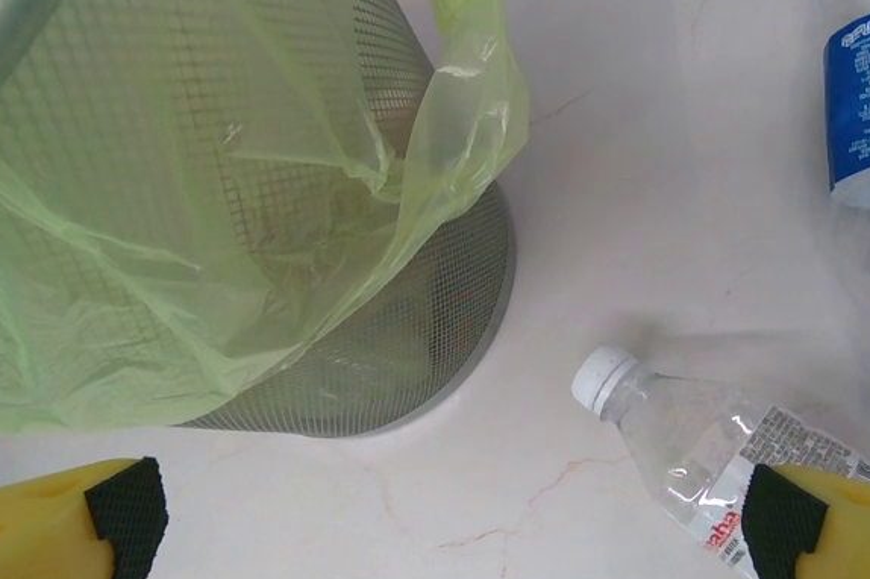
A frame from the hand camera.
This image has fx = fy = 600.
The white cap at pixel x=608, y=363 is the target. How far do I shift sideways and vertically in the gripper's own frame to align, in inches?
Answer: right by 2.7 inches, down by 3.2 inches
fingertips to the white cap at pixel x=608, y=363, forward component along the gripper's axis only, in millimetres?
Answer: 152 millimetres
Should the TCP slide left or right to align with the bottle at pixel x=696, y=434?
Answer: right
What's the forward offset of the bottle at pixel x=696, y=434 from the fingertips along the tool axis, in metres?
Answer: 0.111 metres
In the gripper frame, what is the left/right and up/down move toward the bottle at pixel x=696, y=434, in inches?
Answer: right by 3.7 inches, down by 3.4 inches
